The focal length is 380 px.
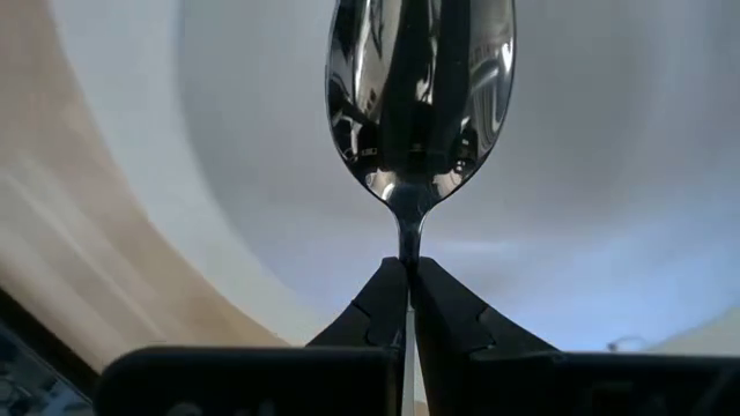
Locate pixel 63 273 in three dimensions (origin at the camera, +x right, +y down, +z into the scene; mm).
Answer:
(-245, 49, 292)

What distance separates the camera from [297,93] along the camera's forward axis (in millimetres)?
157

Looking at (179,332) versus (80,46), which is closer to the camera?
(80,46)

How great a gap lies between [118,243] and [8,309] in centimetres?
20.6

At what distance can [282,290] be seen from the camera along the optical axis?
0.230 metres

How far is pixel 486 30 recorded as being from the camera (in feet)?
0.275

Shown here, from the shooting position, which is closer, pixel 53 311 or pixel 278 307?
pixel 278 307

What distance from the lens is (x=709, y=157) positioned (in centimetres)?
12.8

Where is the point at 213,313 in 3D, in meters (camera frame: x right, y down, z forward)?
(-0.114, 0.073, 0.265)

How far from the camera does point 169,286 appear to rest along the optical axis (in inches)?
10.34

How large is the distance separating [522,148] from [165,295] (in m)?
0.258

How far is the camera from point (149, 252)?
24.8 cm

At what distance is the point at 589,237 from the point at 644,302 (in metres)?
0.042

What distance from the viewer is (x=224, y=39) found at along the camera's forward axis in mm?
153

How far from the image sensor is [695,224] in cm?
14.0

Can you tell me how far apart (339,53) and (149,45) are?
0.123 metres

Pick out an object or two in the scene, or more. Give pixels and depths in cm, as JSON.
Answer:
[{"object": "metal spoon", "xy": [417, 104], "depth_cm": 8.8}]

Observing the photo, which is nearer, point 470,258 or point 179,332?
point 470,258
